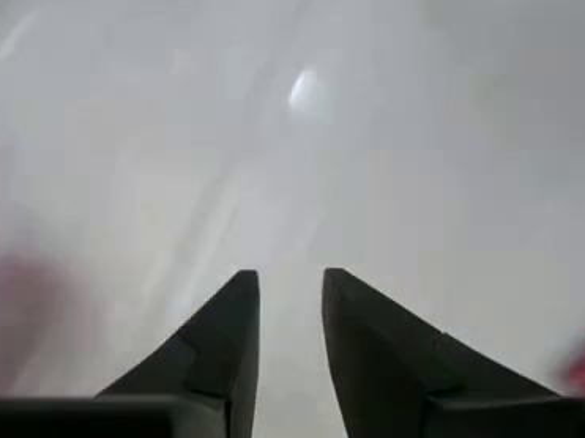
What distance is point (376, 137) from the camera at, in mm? 340 millimeters
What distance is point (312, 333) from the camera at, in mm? 297 millimeters
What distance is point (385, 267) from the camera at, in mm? 315 millimeters
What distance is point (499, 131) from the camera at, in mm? 355 millimeters
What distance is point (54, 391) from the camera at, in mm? 267 millimeters
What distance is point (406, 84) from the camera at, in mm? 355 millimeters
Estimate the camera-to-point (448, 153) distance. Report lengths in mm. 344 millimeters
